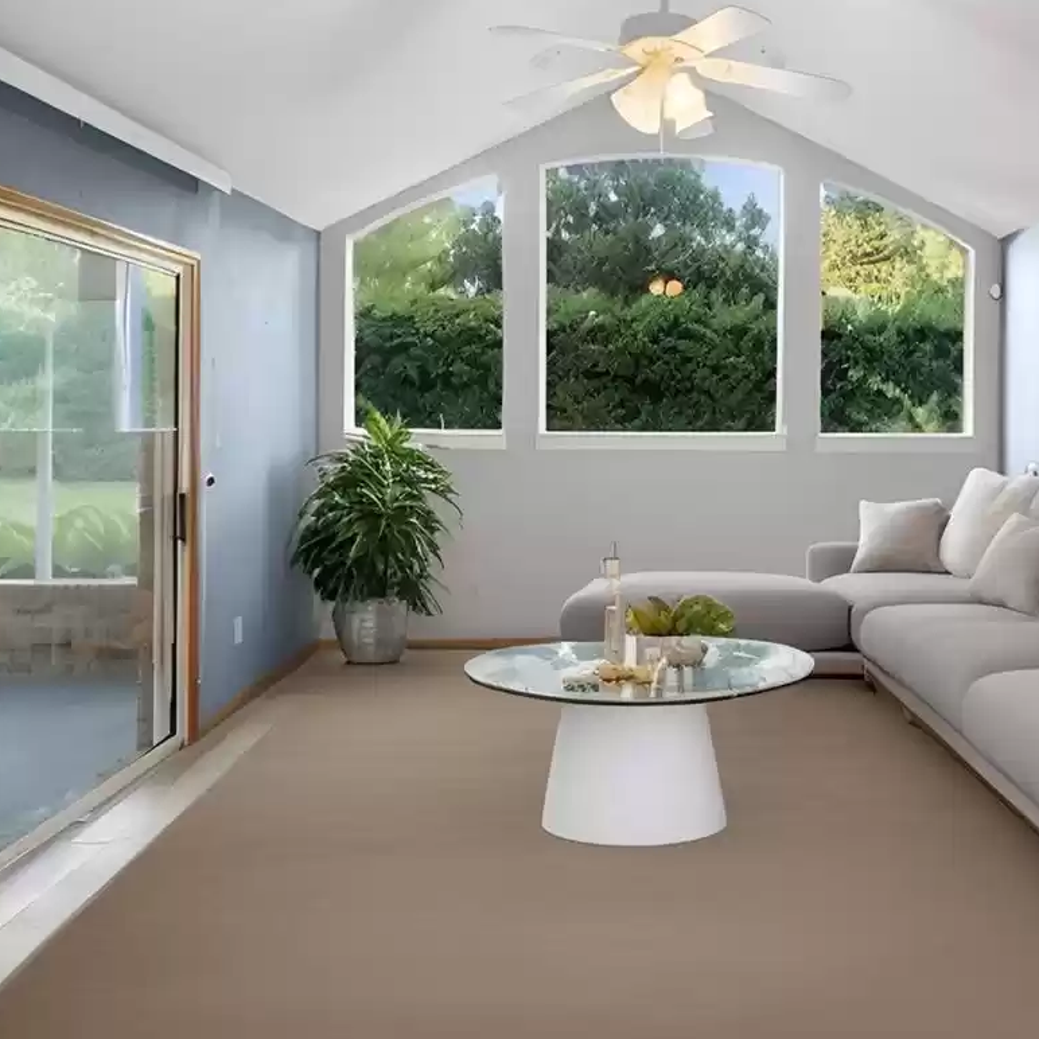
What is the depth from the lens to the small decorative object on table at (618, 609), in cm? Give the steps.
Opposite edges: (615, 543), (616, 664)
Actual size parallel to the image plane ~ 36.1 cm
Size in pixels = sqrt((616 - 615)**2 + (664 - 543)**2) = 121 px
Focal length ~ 1440 px
Depth = focal length * actual size / size in pixels = 1440 * 36.1 / 121 = 429.6 cm
